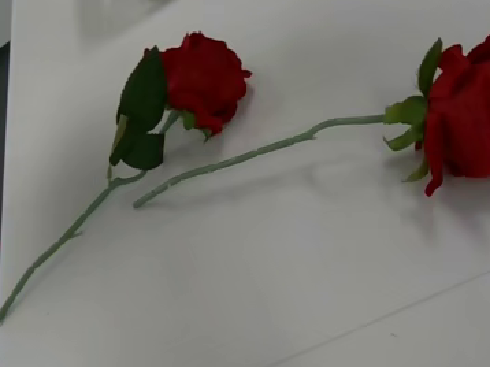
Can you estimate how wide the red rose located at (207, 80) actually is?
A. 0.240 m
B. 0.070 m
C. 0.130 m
B
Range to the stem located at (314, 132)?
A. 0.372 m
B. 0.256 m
A
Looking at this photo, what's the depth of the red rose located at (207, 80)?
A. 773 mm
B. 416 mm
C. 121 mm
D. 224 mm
B
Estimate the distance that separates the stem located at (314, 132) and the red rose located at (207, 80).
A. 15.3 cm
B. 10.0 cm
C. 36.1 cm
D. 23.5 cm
B
